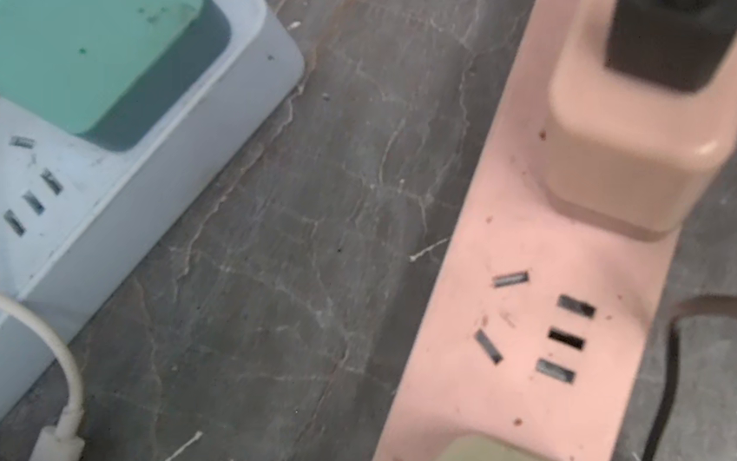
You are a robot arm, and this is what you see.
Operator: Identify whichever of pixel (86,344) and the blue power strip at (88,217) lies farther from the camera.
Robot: That's pixel (86,344).
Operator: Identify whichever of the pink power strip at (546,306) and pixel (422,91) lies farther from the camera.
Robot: That's pixel (422,91).
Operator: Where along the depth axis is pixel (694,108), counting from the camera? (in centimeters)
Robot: Somewhere near 6.8 cm.
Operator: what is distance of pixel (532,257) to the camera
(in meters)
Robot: Roughly 0.117 m.
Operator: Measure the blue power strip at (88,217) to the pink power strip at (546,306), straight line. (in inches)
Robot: About 4.3 in.
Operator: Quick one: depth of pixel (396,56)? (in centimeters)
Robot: It's roughly 16.9 cm from the lens.
